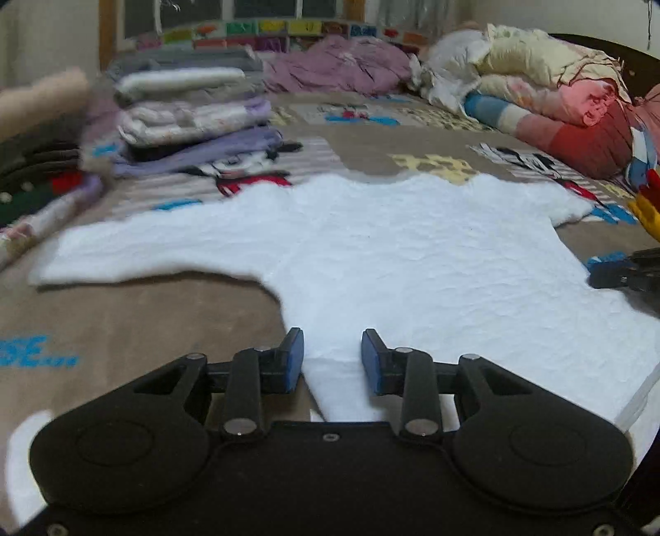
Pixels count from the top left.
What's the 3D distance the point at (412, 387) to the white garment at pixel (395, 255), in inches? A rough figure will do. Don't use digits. six inches
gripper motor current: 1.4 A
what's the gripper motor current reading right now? the gripper motor current is 1.4 A.
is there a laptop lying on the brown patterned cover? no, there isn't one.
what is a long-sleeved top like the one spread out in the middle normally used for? it's worn on the upper body to cover it and keep warm.
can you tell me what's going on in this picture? a white long-sleeved garment is laid out on a brown patterned cover in front of a black gripper, with folded clothes and piled blankets around it.
